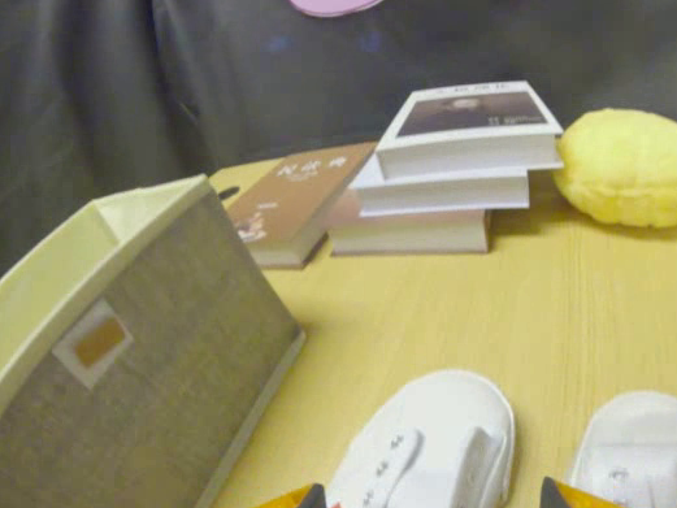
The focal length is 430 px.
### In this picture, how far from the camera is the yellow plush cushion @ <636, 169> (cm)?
30.3 cm.

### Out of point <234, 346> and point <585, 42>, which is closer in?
Point <234, 346>.

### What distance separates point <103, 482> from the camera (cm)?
18.8 cm.

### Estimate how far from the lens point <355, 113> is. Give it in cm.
84.6 cm.

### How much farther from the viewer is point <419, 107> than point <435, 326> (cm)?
19.9 cm.

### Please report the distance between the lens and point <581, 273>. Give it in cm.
31.7 cm.

